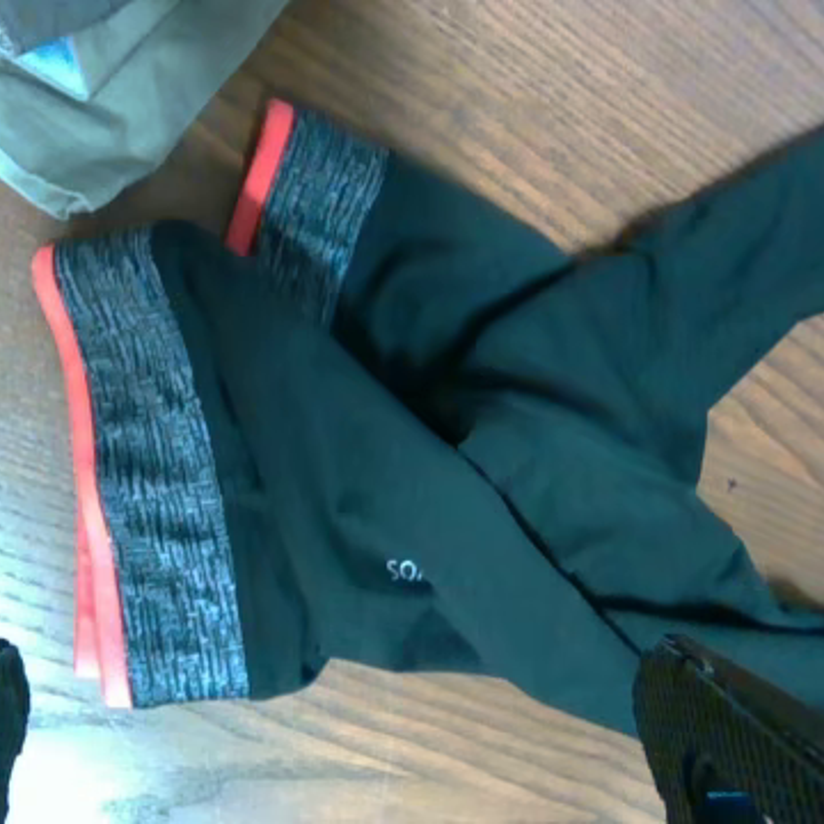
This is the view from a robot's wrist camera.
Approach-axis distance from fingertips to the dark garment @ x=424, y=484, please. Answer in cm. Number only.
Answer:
12.9
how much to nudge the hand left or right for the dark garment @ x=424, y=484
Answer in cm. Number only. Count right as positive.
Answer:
+2.8
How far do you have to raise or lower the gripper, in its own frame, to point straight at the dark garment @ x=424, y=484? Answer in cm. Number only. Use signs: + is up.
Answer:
-5.0
